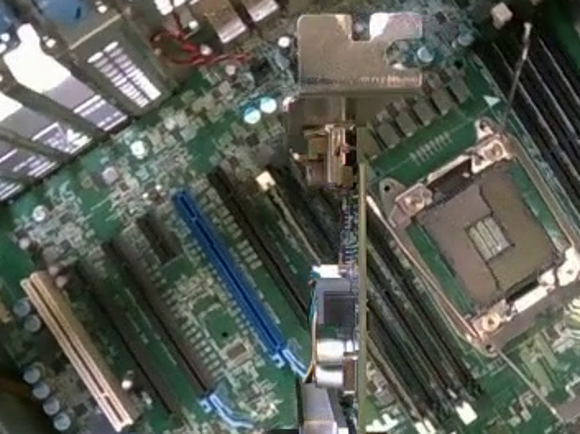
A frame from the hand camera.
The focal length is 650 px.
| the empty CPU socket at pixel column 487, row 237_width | 76 mm |
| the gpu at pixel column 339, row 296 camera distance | 150 mm |
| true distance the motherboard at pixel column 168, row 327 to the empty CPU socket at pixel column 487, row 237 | 161 mm |
